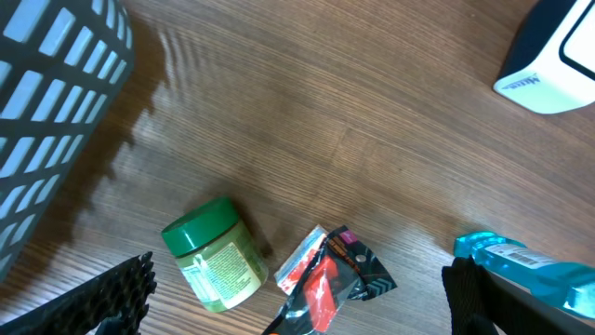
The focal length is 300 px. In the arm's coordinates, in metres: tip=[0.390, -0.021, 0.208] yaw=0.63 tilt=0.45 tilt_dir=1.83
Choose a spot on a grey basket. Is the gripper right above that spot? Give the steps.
Grey basket: pixel (67, 52)
Going straight down, the gripper lands at: (259, 191)
Offset right in the image: about -0.110 m
Offset up in the image: about 0.092 m
Image right, in the arm's axes = (cos(yaw), sin(yaw)) = (cos(0.63), sin(0.63)) = (0.808, 0.589)
Image up, in the arm's axes = (-sin(yaw), cos(yaw)) = (-0.589, 0.808)
Move = offset right * image right + offset up * image up = -0.110 * (0.808, 0.589) + 0.092 * (-0.589, 0.808) = (-0.143, 0.010) m
New position = tip + move = (0.390, -0.021) + (-0.143, 0.010) = (0.247, -0.011) m
Length of the move = sqrt((-0.143)^2 + 0.010^2) = 0.143 m
Lined up (within 0.02 m)? 0.143 >= 0.02, so no
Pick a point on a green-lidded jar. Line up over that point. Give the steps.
Green-lidded jar: pixel (207, 237)
Going straight down, the gripper lands at: (259, 191)
Offset right in the image: about -0.044 m
Offset up in the image: about -0.028 m
Image right, in the arm's axes = (cos(yaw), sin(yaw)) = (cos(0.63), sin(0.63)) = (0.808, 0.589)
Image up, in the arm's axes = (-sin(yaw), cos(yaw)) = (-0.589, 0.808)
Move = offset right * image right + offset up * image up = -0.044 * (0.808, 0.589) + (-0.028) * (-0.589, 0.808) = (-0.019, -0.049) m
New position = tip + move = (0.390, -0.021) + (-0.019, -0.049) = (0.371, -0.070) m
Length of the move = sqrt((-0.019)^2 + (-0.049)^2) = 0.053 m
Already lined up (within 0.02 m)? 0.053 >= 0.02, so no
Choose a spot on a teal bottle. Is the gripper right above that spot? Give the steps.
Teal bottle: pixel (573, 297)
Going straight down, the gripper lands at: (259, 191)
Offset right in the image: about 0.218 m
Offset up in the image: about -0.061 m
Image right, in the arm's axes = (cos(yaw), sin(yaw)) = (cos(0.63), sin(0.63)) = (0.808, 0.589)
Image up, in the arm's axes = (-sin(yaw), cos(yaw)) = (-0.589, 0.808)
Move = offset right * image right + offset up * image up = 0.218 * (0.808, 0.589) + (-0.061) * (-0.589, 0.808) = (0.212, 0.079) m
New position = tip + move = (0.390, -0.021) + (0.212, 0.079) = (0.602, 0.058) m
Length of the move = sqrt(0.212^2 + 0.079^2) = 0.226 m
Lined up (within 0.02 m)? 0.226 >= 0.02, so no
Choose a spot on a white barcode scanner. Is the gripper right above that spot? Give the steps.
White barcode scanner: pixel (546, 78)
Going straight down, the gripper lands at: (259, 191)
Offset right in the image: about 0.283 m
Offset up in the image: about 0.119 m
Image right, in the arm's axes = (cos(yaw), sin(yaw)) = (cos(0.63), sin(0.63)) = (0.808, 0.589)
Image up, in the arm's axes = (-sin(yaw), cos(yaw)) = (-0.589, 0.808)
Move = offset right * image right + offset up * image up = 0.283 * (0.808, 0.589) + 0.119 * (-0.589, 0.808) = (0.159, 0.263) m
New position = tip + move = (0.390, -0.021) + (0.159, 0.263) = (0.549, 0.242) m
Length of the move = sqrt(0.159^2 + 0.263^2) = 0.307 m
Lined up (within 0.02 m)? 0.307 >= 0.02, so no
